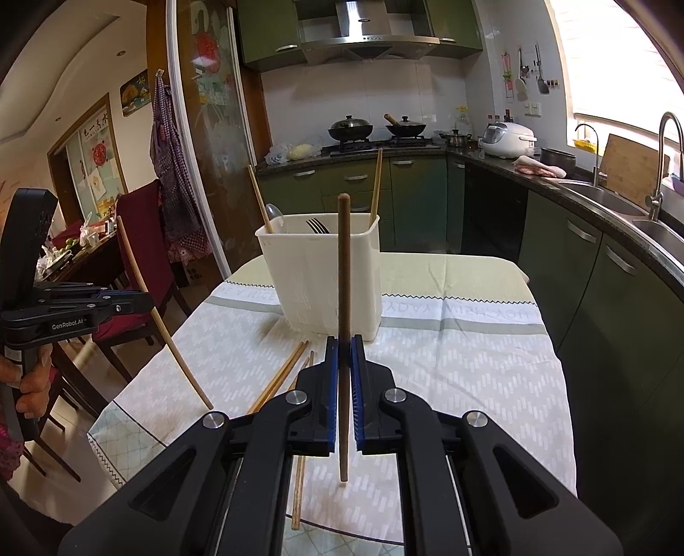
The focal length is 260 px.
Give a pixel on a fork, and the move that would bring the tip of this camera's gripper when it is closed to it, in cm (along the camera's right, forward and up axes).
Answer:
(317,225), offset (-2.9, 20.1, 11.0)

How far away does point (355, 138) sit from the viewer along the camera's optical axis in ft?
5.44

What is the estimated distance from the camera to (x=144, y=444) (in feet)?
0.73

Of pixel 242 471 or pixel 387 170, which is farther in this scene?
pixel 387 170

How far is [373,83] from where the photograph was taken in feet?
5.46

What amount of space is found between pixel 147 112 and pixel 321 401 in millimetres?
2989

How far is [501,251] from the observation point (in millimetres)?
1070

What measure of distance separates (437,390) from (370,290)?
138 mm

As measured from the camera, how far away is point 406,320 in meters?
0.37

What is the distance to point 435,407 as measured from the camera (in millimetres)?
245

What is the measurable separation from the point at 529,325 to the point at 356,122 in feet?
5.62

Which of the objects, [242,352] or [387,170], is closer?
[242,352]

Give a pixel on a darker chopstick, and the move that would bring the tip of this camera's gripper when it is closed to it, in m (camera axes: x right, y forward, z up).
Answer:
(344,265), offset (0.001, -0.024, 0.043)

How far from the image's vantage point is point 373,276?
293mm

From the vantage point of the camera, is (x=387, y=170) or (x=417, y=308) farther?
(x=387, y=170)

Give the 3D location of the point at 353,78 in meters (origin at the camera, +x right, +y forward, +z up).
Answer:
(0.111, 1.648, 1.635)

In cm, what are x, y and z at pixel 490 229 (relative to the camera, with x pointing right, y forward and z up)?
(75.5, 114.4, 26.7)

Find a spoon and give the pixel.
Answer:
[274, 214]

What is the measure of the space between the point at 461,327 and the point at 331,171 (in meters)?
1.50

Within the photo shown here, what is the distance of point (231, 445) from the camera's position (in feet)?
0.21
